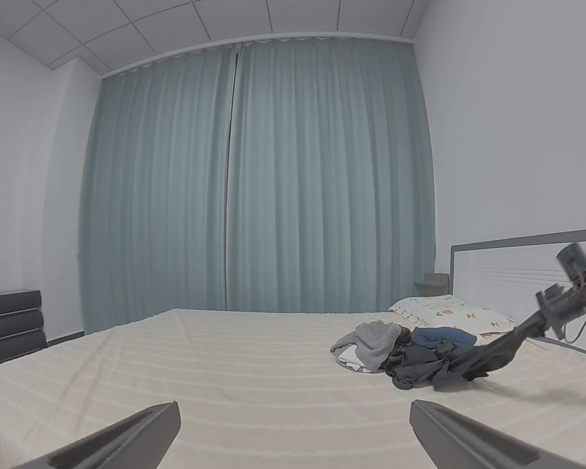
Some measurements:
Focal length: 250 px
distance from the surface at (443, 194) to the surface at (219, 150)? Report lengths in metres. Return JSON.
Answer: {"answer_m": 1.83}
I'm wondering how far the surface at (184, 220) is from the surface at (292, 268). Report lengths in metres. Return JSON.
Answer: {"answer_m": 1.00}
Distance, the surface at (358, 279) to the surface at (136, 231)? Report lengths in metres. Return JSON.
Answer: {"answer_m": 1.96}
How far is the surface at (136, 231) from me, looking through this camera? Report lengths in metres. Return JSON.
Answer: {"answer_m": 2.07}
How far is the surface at (184, 220) from me, looking through this camera? Report lengths in metres. Return JSON.
Answer: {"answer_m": 2.03}
Give me the depth of the surface at (219, 150). Report lengths in metres. Return JSON.
Answer: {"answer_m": 2.09}
What's the camera's distance to the surface at (358, 279)? Report lengths in metres. Return JSON.
Answer: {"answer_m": 1.88}
Depth of the surface at (443, 194) from the viewer? Report lengths in metres. Return JSON.
Answer: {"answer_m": 1.80}
